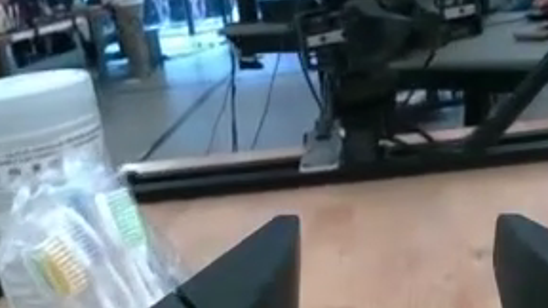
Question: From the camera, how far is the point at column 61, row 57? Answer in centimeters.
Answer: 517.9

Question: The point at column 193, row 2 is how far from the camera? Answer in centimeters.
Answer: 523.8

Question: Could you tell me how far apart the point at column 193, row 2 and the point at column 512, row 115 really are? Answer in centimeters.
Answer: 477.0

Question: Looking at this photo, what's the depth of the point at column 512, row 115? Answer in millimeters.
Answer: 730

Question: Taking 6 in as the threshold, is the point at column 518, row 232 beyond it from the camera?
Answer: Nope

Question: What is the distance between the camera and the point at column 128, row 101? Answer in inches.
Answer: 195.6

